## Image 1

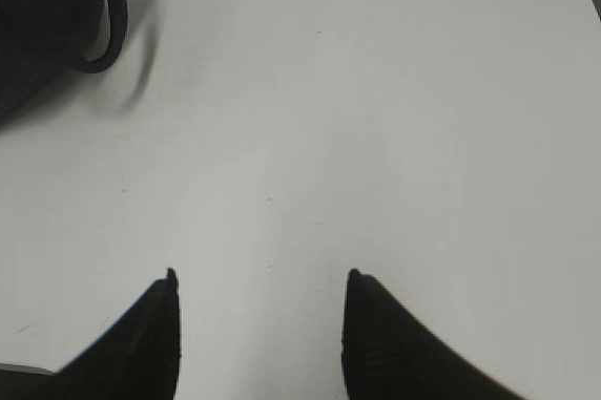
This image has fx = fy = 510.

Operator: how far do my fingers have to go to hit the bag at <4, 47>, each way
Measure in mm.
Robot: left: 176, up: 23, forward: 283
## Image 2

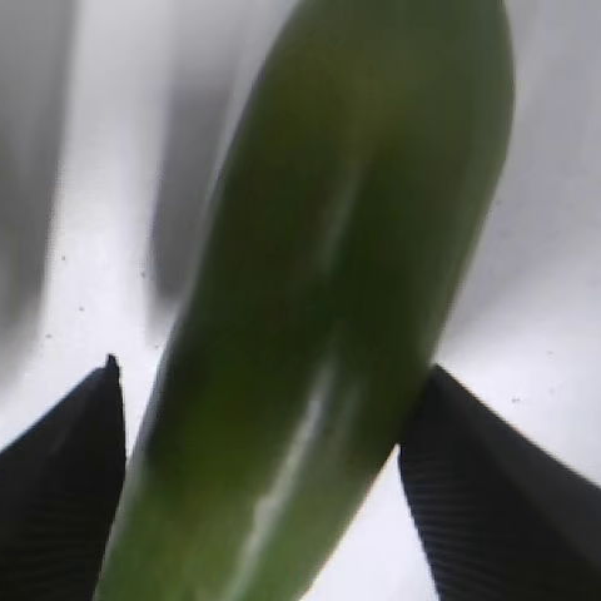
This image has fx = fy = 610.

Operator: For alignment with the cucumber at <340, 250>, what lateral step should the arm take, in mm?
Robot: right: 12
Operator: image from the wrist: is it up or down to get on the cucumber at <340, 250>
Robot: up
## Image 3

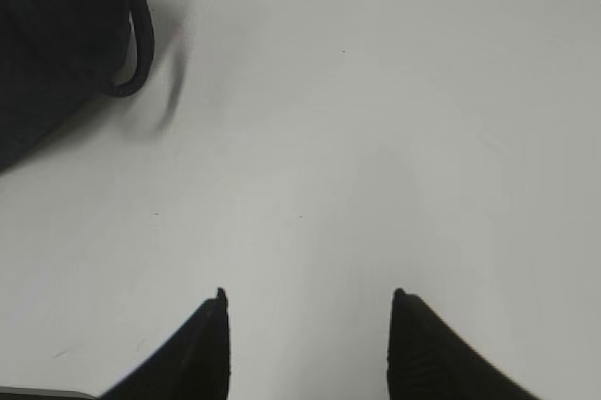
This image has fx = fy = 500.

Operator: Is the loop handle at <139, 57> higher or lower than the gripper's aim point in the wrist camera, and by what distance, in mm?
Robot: up: 30
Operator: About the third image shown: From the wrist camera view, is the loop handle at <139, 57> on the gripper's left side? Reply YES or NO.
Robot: YES
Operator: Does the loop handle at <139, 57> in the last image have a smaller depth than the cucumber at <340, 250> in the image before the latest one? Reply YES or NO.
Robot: NO
